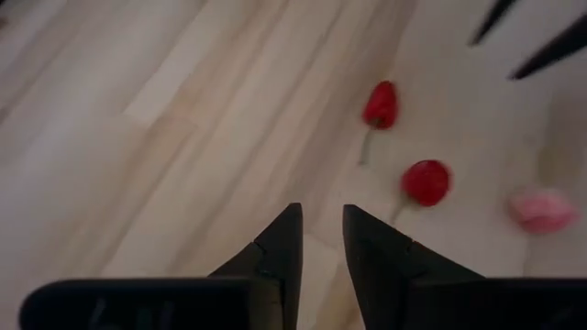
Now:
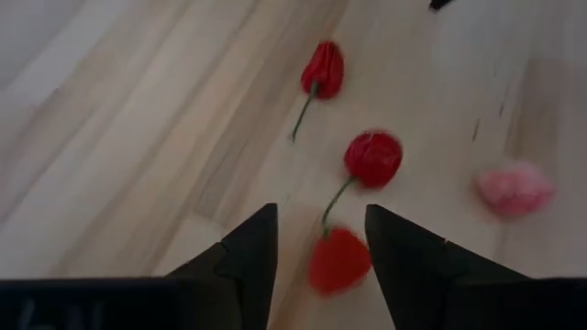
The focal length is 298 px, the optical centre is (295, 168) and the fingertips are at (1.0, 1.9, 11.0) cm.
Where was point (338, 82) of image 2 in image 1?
[395, 116]
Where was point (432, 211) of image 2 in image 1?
[473, 226]
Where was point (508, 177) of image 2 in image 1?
[538, 201]
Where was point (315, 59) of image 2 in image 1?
[374, 97]
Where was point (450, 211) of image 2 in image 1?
[488, 226]
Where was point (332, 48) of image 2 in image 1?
[390, 87]
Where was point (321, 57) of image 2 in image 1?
[382, 96]
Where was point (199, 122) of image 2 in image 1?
[280, 146]
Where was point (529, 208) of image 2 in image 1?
[555, 226]
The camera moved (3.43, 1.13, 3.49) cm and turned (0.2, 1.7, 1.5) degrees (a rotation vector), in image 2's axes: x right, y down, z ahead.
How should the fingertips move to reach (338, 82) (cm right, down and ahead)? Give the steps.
In image 1: (395, 116)
Lens distortion: small
With the camera's turn undone = (395, 116) rotated by (-0.2, -1.7, -1.5) degrees = (384, 115)
Shift in x = 384 - 338 = 46 px
Pixels from centre = 384 - 295 = 89 px
Depth = (focal length * move right - pixels from centre * move ahead) / shift = (298 * 3.43 - 89 * 3.49) / 46 = (1022.14 - 310.61) / 46 = 711.53 / 46 = 15.5 cm
Right of the camera = (x - centre x) * depth / focal length = (338 - 295) * 15.5 / 298 = 2.2 cm
Down from the camera = (y - centre y) * depth / focal length = (82 - 168) * 15.5 / 298 = -4.5 cm
From the fingertips = (right, down, depth) - fingertips = (2.2, -4.5, 15.5) - (1.0, 1.9, 11.0) = (1.2, -6.4, 4.5) cm
If I closed now, would that point be between the fingertips? no
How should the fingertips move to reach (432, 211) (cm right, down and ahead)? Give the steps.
In image 1: (473, 226)
Lens distortion: small
With the camera's turn undone = (473, 226) rotated by (-0.2, -1.7, -1.5) degrees = (463, 222)
Shift in x = 463 - 432 = 31 px
Pixels from centre = 463 - 295 = 168 px
Depth = (focal length * move right - pixels from centre * move ahead) / shift = (298 * 3.43 - 168 * 3.49) / 31 = (1022.14 - 586.32) / 31 = 435.82 / 31 = 14.1 cm
Right of the camera = (x - centre x) * depth / focal length = (432 - 295) * 14.1 / 298 = 6.5 cm
Down from the camera = (y - centre y) * depth / focal length = (211 - 168) * 14.1 / 298 = 2.0 cm
From the fingertips = (right, down, depth) - fingertips = (6.5, 2.0, 14.1) - (1.0, 1.9, 11.0) = (5.5, 0.1, 3.1) cm
If I closed now, would that point be between the fingertips? no
